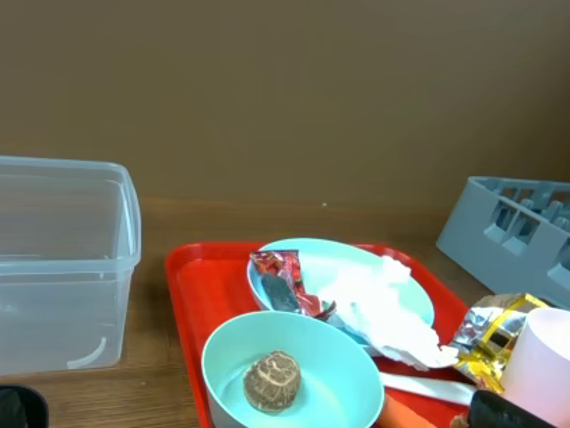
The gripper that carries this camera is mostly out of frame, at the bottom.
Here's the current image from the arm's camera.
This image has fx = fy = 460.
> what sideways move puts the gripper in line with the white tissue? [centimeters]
right by 9.6 cm
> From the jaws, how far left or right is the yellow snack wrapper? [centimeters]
right by 19.9 cm
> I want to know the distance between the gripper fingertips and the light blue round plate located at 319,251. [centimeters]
roughly 43.2 cm
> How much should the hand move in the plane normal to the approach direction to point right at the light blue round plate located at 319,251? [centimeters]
right by 7.9 cm, down by 15.3 cm
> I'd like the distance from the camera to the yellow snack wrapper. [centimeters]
roughly 36.8 cm
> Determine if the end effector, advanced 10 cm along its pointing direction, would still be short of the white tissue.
yep
